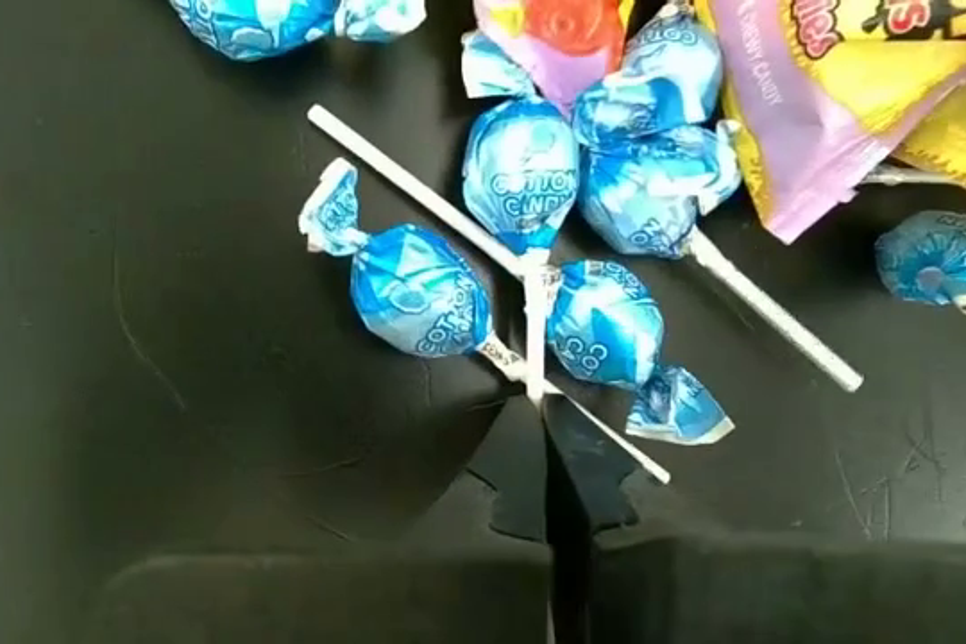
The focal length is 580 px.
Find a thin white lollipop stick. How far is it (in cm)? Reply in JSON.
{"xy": [324, 118], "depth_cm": 10.4}
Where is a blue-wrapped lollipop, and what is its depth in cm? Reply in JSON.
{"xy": [253, 27], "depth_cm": 8.8}
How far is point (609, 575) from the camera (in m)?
0.062
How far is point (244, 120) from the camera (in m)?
0.102
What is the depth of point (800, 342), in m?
0.127
